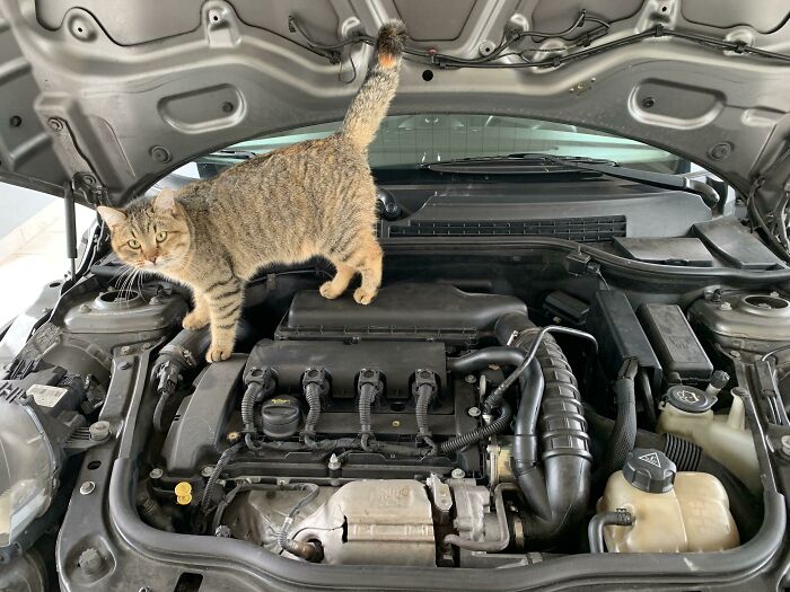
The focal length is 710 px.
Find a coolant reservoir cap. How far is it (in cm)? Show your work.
Position in the image: (649, 470)
Edges: (625, 459), (674, 482)
Span in the image = √((674 - 625)² + (482 - 459)²) = 54 px
True span ≈ 6.1 cm
Distance = focal length × true span / span in the image = 710 × 6.1 / 54 = 80.2 cm
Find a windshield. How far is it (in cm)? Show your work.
Position in the image: (456, 141)
Edges: (181, 168), (682, 159)
Span in the image = √((682 - 181)² + (168 - 159)²) = 501 px
True span ≈ 90.5 cm
Distance = focal length × true span / span in the image = 710 × 90.5 / 501 = 128.3 cm
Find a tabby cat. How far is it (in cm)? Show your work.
Position in the image: (271, 214)
Edges: (163, 275), (396, 86)
Span in the image = √((396 - 163)² + (275 - 86)²) = 300 px
True span ≈ 47.1 cm
Distance = focal length × true span / span in the image = 710 × 47.1 / 300 = 111.5 cm
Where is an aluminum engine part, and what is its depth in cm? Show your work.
Position in the image: (374, 524)
Edges: (291, 530), (432, 522)
Span in the image = √((432 - 291)² + (530 - 522)²) = 141 px
True span ≈ 16.4 cm
Distance = focal length × true span / span in the image = 710 × 16.4 / 141 = 82.6 cm
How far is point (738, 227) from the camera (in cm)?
121.0
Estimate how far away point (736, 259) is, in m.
1.11
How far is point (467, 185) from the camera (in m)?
1.23
